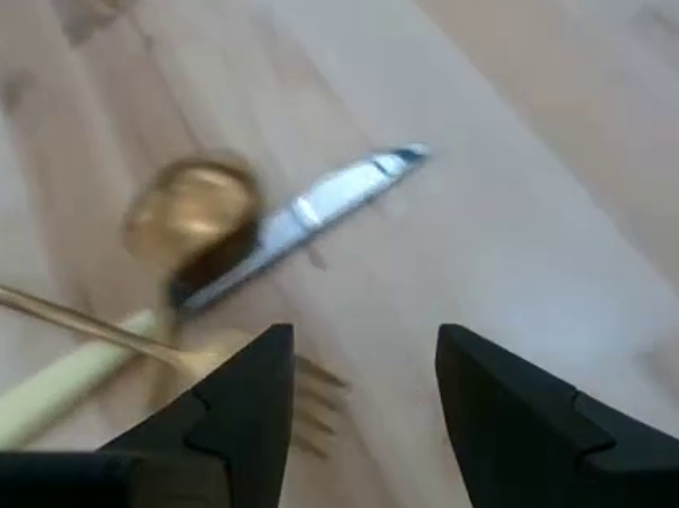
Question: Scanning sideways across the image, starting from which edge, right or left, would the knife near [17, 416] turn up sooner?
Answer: left

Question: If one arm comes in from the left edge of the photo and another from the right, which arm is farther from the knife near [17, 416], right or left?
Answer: right

